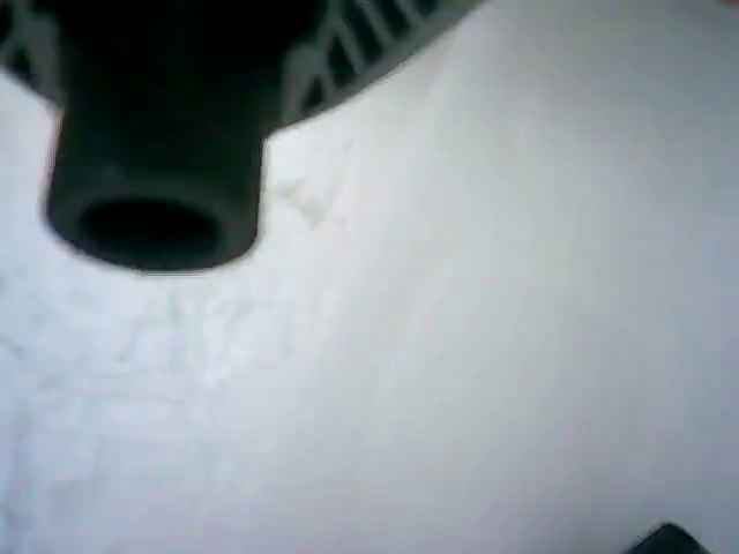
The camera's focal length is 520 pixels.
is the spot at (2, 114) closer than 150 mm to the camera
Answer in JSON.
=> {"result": false}
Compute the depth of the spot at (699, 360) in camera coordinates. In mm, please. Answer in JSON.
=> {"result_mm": 260}
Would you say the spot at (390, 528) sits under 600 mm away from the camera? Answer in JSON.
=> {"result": true}
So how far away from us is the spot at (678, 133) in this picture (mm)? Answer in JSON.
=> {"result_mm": 241}
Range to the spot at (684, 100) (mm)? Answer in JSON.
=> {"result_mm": 239}
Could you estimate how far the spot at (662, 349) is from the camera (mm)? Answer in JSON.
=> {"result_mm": 258}
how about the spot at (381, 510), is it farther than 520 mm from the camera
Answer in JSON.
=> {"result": false}
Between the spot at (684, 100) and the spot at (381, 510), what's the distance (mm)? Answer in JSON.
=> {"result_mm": 242}
